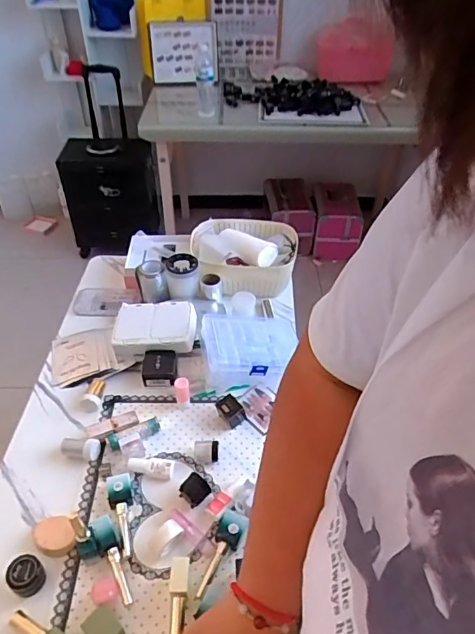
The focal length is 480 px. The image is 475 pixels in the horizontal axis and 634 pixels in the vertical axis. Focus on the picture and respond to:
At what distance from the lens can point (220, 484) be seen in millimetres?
675

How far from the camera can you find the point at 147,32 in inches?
69.39

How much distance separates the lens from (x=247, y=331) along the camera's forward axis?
0.805 meters

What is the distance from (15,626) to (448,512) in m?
0.533

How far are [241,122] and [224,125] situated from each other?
0.214 ft

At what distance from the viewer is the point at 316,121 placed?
1.665 m

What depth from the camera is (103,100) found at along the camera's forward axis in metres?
2.216

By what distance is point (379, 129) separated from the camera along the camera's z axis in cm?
166.9

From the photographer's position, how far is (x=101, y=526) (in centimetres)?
60.9

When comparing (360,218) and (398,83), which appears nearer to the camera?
(398,83)

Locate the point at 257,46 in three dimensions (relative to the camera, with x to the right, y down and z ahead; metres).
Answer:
(0.082, -1.125, 1.984)

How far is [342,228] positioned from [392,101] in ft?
1.921

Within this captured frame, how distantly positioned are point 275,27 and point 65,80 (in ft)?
3.033

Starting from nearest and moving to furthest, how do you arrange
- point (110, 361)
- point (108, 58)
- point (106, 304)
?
point (110, 361) < point (106, 304) < point (108, 58)

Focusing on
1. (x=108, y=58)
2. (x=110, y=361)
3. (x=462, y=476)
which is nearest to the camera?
(x=462, y=476)

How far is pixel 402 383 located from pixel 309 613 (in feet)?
0.776

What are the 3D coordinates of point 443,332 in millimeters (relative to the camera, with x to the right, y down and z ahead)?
(109, 8, 251)

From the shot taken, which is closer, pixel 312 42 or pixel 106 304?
pixel 106 304

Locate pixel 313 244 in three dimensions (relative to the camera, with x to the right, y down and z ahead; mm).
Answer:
(347, -335, 2193)

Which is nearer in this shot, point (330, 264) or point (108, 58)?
point (108, 58)

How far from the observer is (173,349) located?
2.655ft

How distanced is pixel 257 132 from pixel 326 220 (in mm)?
626

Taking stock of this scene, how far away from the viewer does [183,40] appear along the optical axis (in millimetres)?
1806
